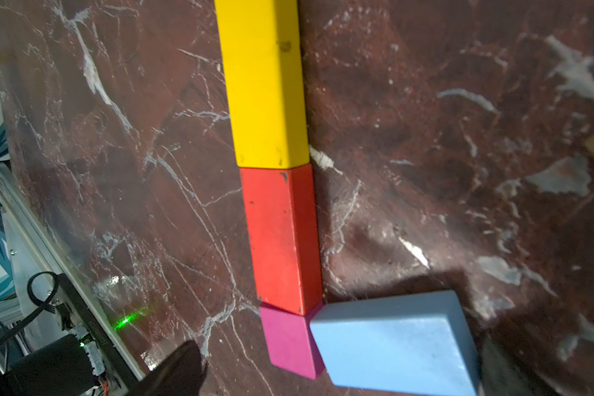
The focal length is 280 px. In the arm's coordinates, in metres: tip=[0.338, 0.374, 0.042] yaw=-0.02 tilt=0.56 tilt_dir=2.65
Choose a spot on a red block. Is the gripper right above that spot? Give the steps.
Red block: pixel (282, 234)
Spot straight below the gripper: (359, 326)
Error right in the picture ≈ -0.036 m
Error up in the picture ≈ 0.029 m
Picture right, in the arm's axes = (cos(yaw), sin(yaw)) = (cos(-0.02), sin(-0.02)) = (1.000, -0.020)
Picture up, in the arm's axes = (-sin(yaw), cos(yaw)) = (0.020, 1.000)
Move = error right × picture right + error up × picture up = -0.036 × (1.000, -0.020) + 0.029 × (0.020, 1.000) = (-0.035, 0.030) m
New position = tip + move = (0.338, 0.374) + (-0.035, 0.030) = (0.303, 0.404) m
Distance to move = √((-0.035)² + 0.030²) = 0.046 m
Lined up (within 0.02 m)? 0.046 ≥ 0.02, so no
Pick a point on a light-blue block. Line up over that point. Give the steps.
Light-blue block: pixel (395, 342)
Spot straight below the gripper: (359, 326)
Error right in the picture ≈ 0.014 m
Error up in the picture ≈ -0.001 m
Picture right, in the arm's axes = (cos(yaw), sin(yaw)) = (cos(-0.02), sin(-0.02)) = (1.000, -0.020)
Picture up, in the arm's axes = (-sin(yaw), cos(yaw)) = (0.020, 1.000)
Move = error right × picture right + error up × picture up = 0.014 × (1.000, -0.020) + (-0.001) × (0.020, 1.000) = (0.014, -0.001) m
New position = tip + move = (0.338, 0.374) + (0.014, -0.001) = (0.352, 0.373) m
Distance to move = √(0.014² + (-0.001)²) = 0.014 m
Already lined up (within 0.02 m)? 0.014 < 0.02, so yes
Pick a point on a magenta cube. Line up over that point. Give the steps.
Magenta cube: pixel (288, 344)
Spot straight below the gripper: (359, 326)
Error right in the picture ≈ -0.038 m
Error up in the picture ≈ -0.024 m
Picture right, in the arm's axes = (cos(yaw), sin(yaw)) = (cos(-0.02), sin(-0.02)) = (1.000, -0.020)
Picture up, in the arm's axes = (-sin(yaw), cos(yaw)) = (0.020, 1.000)
Move = error right × picture right + error up × picture up = -0.038 × (1.000, -0.020) + (-0.024) × (0.020, 1.000) = (-0.038, -0.023) m
New position = tip + move = (0.338, 0.374) + (-0.038, -0.023) = (0.300, 0.351) m
Distance to move = √((-0.038)² + (-0.023)²) = 0.044 m
Already lined up (within 0.02 m)? 0.044 ≥ 0.02, so no
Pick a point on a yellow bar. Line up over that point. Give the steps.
Yellow bar: pixel (262, 59)
Spot straight below the gripper: (359, 326)
Error right in the picture ≈ -0.039 m
Error up in the picture ≈ 0.091 m
Picture right, in the arm's axes = (cos(yaw), sin(yaw)) = (cos(-0.02), sin(-0.02)) = (1.000, -0.020)
Picture up, in the arm's axes = (-sin(yaw), cos(yaw)) = (0.020, 1.000)
Move = error right × picture right + error up × picture up = -0.039 × (1.000, -0.020) + 0.091 × (0.020, 1.000) = (-0.037, 0.092) m
New position = tip + move = (0.338, 0.374) + (-0.037, 0.092) = (0.301, 0.466) m
Distance to move = √((-0.037)² + 0.092²) = 0.099 m
Already lined up (within 0.02 m)? 0.099 ≥ 0.02, so no
